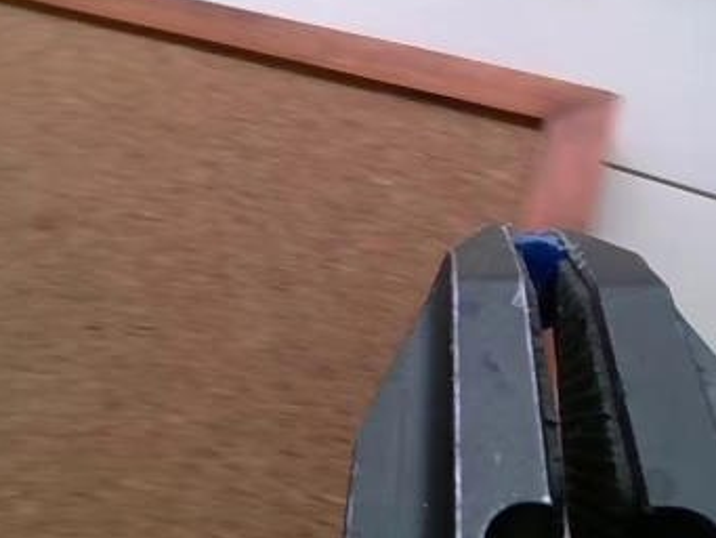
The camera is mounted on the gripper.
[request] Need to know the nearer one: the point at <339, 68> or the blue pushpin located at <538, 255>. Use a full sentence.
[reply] Between the blue pushpin located at <538, 255> and the point at <339, 68>, the nearer to the camera turns out to be the blue pushpin located at <538, 255>.
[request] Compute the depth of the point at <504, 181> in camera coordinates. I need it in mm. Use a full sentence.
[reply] The depth of the point at <504, 181> is 224 millimeters.
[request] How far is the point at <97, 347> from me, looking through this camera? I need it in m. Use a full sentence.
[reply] Measured from the camera, the point at <97, 347> is 0.20 meters away.
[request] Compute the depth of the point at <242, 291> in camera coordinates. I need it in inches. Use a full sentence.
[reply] Relative to the camera, the point at <242, 291> sits at a depth of 8 inches.
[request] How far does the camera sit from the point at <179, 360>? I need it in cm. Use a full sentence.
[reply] In this image, the depth of the point at <179, 360> is roughly 19 centimeters.
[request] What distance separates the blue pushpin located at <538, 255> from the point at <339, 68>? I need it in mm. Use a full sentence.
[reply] The point at <339, 68> lies at a distance from the blue pushpin located at <538, 255> of about 171 millimeters.
